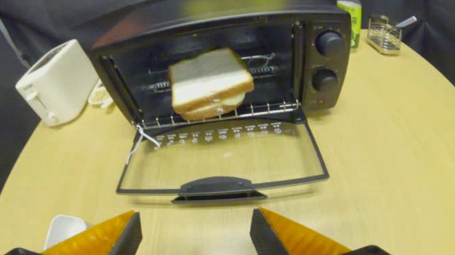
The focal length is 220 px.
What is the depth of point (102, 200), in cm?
30.6
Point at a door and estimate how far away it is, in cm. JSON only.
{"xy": [225, 156], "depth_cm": 32.4}
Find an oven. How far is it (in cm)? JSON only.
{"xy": [228, 6], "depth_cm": 24.4}
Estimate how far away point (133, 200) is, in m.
0.298
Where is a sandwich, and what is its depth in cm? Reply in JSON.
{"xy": [210, 82], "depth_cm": 28.1}
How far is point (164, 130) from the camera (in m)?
0.354
